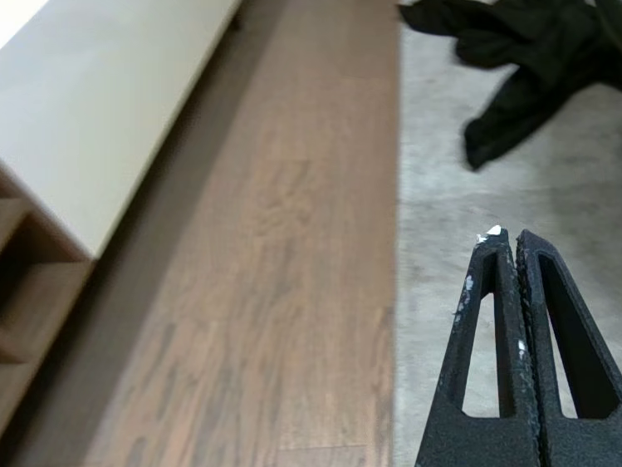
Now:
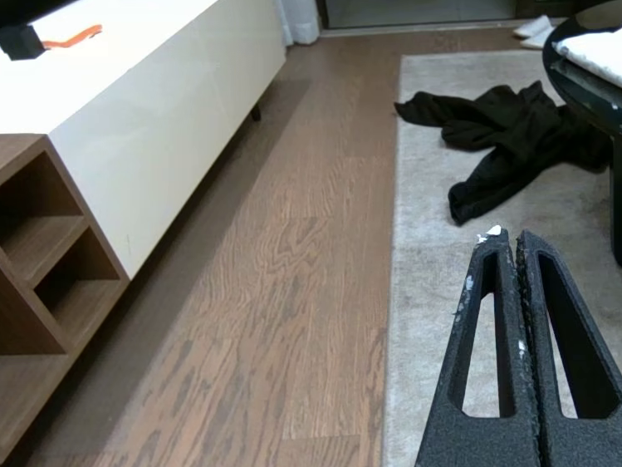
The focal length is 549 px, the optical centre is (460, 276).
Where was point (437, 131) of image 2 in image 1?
[448, 42]
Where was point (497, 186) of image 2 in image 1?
[519, 118]
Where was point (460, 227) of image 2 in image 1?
[476, 173]
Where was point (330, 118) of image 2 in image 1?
[321, 25]
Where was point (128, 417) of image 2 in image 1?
[110, 420]
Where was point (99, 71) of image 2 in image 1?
[9, 1]
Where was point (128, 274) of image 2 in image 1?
[90, 253]
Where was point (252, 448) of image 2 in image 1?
[246, 460]
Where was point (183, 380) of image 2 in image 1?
[167, 373]
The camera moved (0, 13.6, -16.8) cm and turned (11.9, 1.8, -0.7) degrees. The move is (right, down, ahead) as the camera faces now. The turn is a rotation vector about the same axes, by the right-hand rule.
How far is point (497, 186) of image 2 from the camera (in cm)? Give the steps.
In image 1: (519, 118)
Lens distortion: small
Without the rotation = (519, 118) rotated by (-11.9, -1.8, 0.7) degrees = (501, 237)
Parallax in y = 237 - 186 = 51 px
Pixels from centre = 237 - 276 = -39 px
Depth = (focal length · move down - pixels from centre · move ahead) / parallax = (549 · 13.6 - (-39) · (-16.8)) / 51 = (7466.4 - 655.2) / 51 = 6811.2 / 51 = 133.6 cm
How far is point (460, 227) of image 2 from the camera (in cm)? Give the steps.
In image 1: (476, 173)
Lens distortion: small
Without the rotation = (476, 173) rotated by (-11.9, -1.8, 0.7) degrees = (459, 288)
Parallax in y = 288 - 227 = 61 px
Pixels from centre = 288 - 276 = 12 px
Depth = (focal length · move down - pixels from centre · move ahead) / parallax = (549 · 13.6 - 12 · (-16.8)) / 61 = (7466.4 - (-201.6)) / 61 = 7668 / 61 = 125.7 cm
